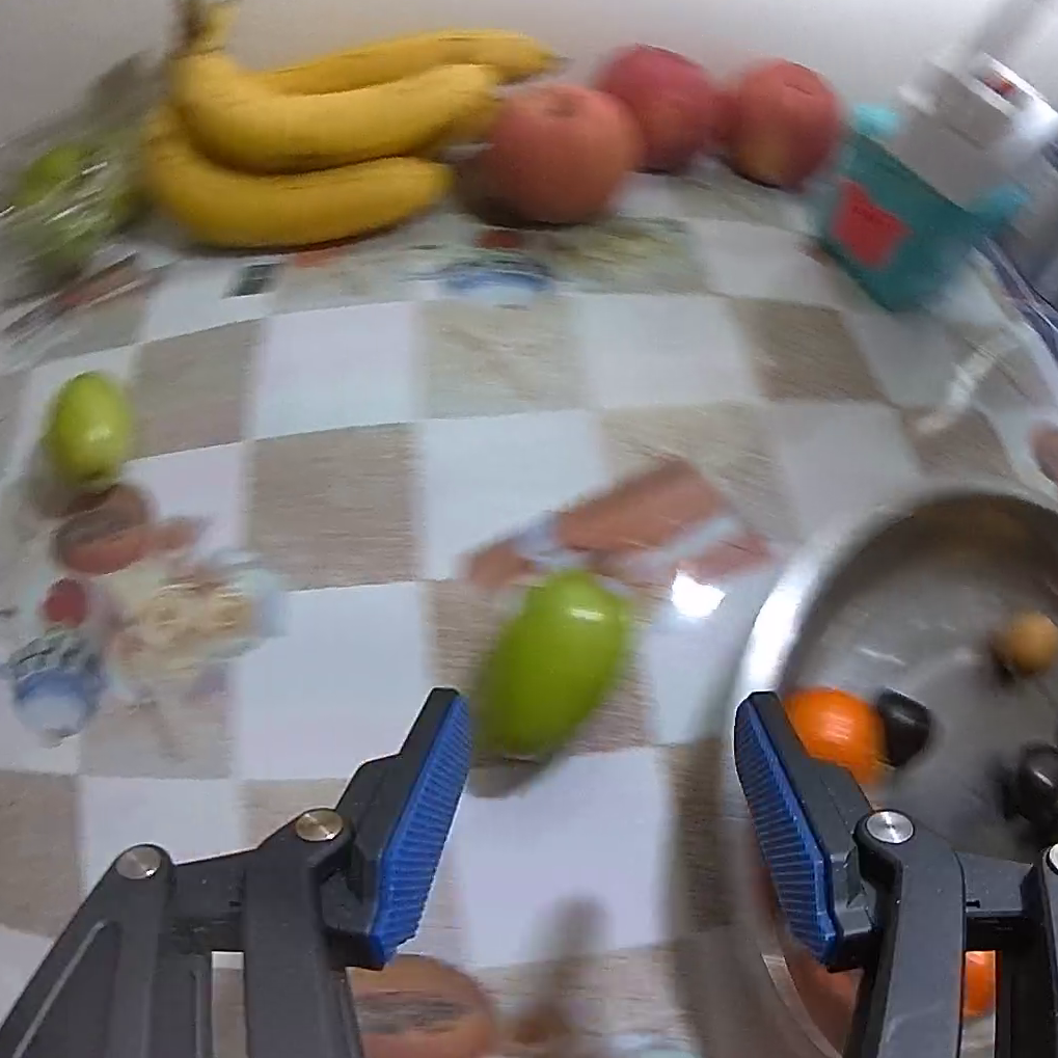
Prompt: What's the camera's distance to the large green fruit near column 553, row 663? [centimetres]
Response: 16.5

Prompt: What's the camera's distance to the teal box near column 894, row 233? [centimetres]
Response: 26.2

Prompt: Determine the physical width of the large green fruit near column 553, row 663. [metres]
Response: 0.032

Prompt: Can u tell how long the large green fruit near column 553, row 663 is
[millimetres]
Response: 55

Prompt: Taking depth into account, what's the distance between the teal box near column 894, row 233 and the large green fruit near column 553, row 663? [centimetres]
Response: 25.8

